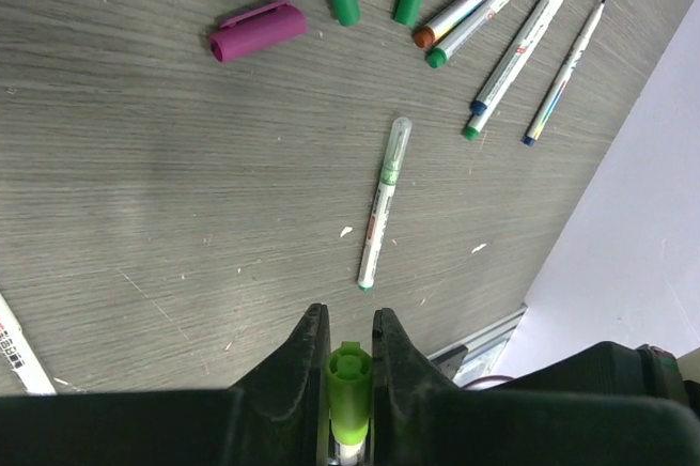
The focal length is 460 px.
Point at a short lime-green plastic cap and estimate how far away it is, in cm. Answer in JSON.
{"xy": [350, 364], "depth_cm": 12.1}
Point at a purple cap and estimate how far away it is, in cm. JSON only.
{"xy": [274, 22], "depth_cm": 18.6}
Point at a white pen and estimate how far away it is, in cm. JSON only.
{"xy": [400, 133], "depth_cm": 28.7}
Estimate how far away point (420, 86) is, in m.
0.288
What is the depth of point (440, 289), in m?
0.486
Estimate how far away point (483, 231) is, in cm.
48.5
